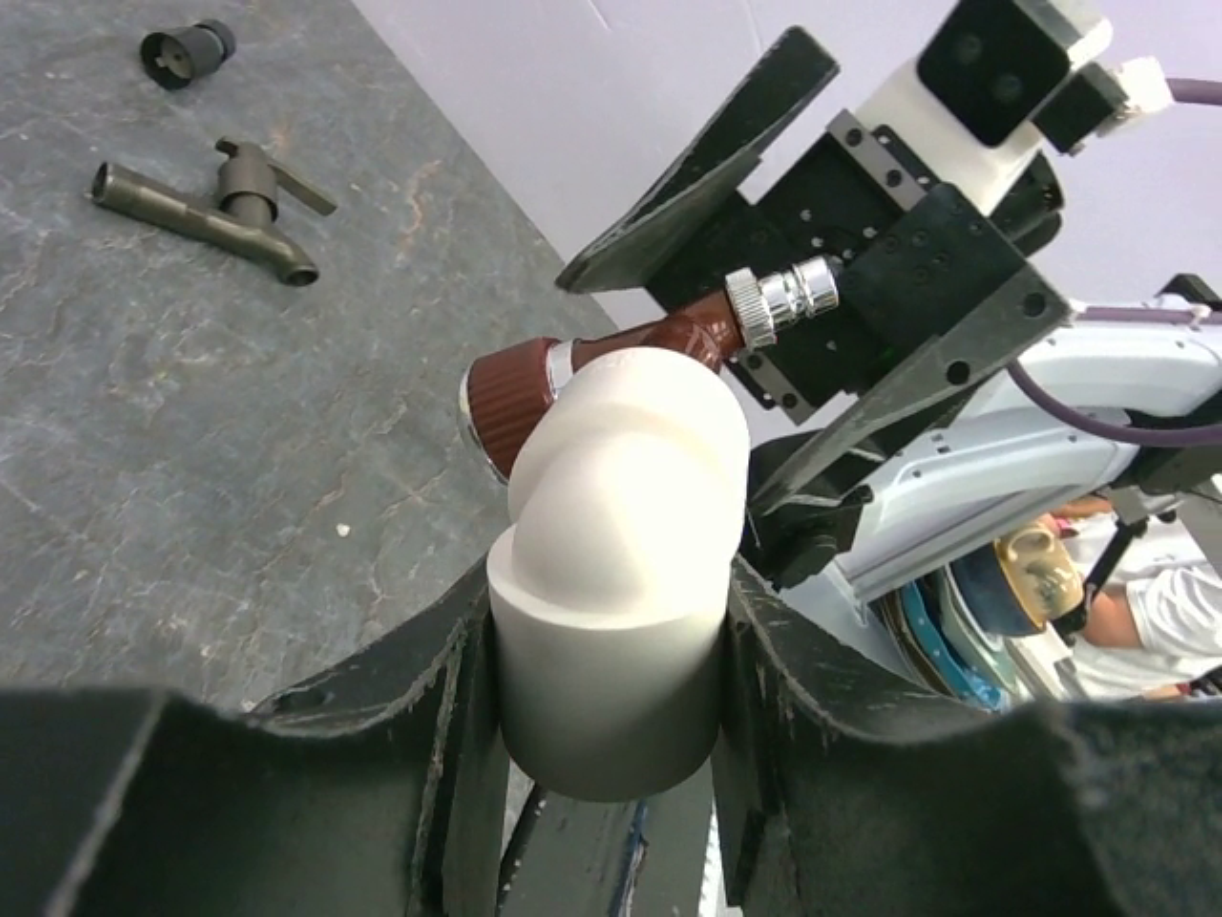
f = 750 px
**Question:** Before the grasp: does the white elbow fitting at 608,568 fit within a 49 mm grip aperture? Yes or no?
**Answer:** Yes.

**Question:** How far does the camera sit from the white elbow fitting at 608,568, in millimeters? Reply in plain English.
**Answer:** The range from the camera to the white elbow fitting at 608,568 is 94 mm.

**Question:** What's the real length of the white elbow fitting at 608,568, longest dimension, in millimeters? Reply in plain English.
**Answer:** Based on the photo, the length of the white elbow fitting at 608,568 is estimated at 70 mm.

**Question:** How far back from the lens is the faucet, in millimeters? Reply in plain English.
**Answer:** Measured from the camera, the faucet is 386 mm away.

